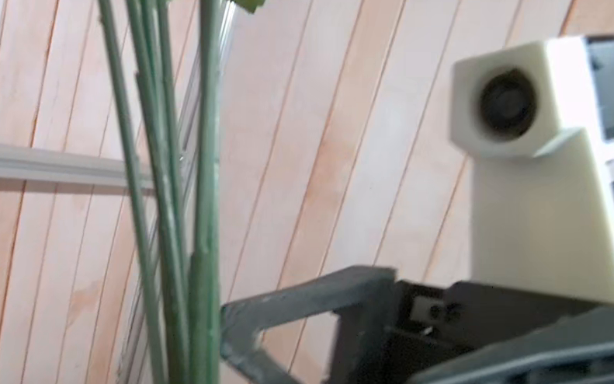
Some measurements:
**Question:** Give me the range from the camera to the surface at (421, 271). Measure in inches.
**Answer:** Roughly 29.2 in.

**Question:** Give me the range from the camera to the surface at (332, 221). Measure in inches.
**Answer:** Roughly 30.8 in.

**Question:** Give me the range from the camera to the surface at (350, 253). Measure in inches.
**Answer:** Roughly 30.4 in.

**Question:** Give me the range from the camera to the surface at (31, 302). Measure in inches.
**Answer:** Roughly 24.9 in.

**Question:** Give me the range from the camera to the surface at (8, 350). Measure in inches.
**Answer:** Roughly 24.1 in.

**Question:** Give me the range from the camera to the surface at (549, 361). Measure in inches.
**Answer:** Roughly 5.0 in.

